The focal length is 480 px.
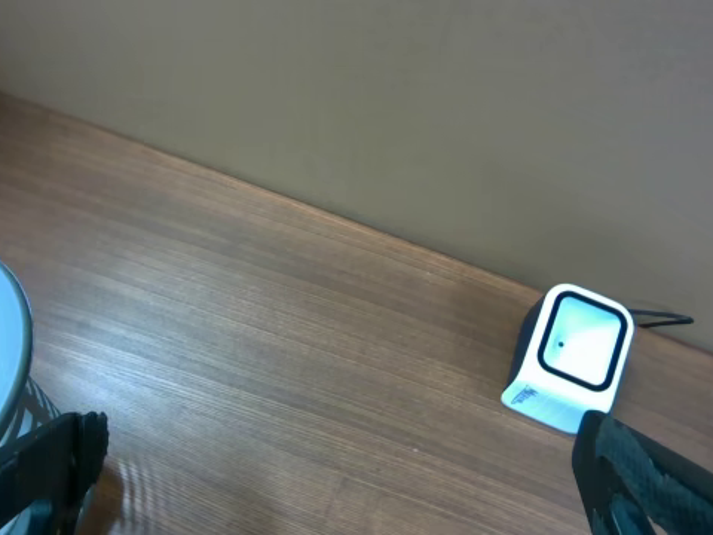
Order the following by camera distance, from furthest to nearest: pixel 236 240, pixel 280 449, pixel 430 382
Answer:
1. pixel 236 240
2. pixel 430 382
3. pixel 280 449

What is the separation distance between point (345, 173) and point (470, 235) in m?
0.161

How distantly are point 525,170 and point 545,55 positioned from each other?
0.116 m

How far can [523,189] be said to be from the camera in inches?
19.28

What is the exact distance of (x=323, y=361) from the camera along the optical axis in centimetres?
50.4

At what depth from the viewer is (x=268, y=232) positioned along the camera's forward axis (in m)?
0.580

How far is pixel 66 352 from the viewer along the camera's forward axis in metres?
0.469

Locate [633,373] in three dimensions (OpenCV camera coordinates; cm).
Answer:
(31.0, 11.9, 54.9)

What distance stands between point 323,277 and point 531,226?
23.5cm

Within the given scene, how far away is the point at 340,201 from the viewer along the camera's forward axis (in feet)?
1.949

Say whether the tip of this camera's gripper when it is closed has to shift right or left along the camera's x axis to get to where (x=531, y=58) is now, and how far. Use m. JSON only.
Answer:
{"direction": "right", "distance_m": 0.143}

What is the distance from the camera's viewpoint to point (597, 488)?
0.089 m

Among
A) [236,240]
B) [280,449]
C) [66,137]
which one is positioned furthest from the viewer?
[66,137]

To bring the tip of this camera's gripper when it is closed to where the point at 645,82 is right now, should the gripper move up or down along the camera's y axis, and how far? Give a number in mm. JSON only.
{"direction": "up", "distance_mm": 174}

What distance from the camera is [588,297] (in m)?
0.483

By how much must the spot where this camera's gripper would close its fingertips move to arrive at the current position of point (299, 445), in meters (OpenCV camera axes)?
(-0.050, 0.135, 0.361)

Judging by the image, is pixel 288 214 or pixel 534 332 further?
pixel 288 214

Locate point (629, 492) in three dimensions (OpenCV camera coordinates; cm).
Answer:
(4.5, 3.7, 8.0)

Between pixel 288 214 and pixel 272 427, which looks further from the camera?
pixel 288 214

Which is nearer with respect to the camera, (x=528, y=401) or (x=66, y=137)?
(x=528, y=401)

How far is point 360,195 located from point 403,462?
29.7cm

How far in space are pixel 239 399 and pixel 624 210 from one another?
0.414 m

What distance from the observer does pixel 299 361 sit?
1.640 ft

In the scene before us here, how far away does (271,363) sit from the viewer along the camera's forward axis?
1.622 ft

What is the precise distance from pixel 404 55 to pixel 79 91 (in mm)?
434

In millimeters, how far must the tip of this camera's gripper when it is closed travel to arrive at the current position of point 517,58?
381

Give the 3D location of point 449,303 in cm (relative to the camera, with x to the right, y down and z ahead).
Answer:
(10.7, 4.2, 56.3)
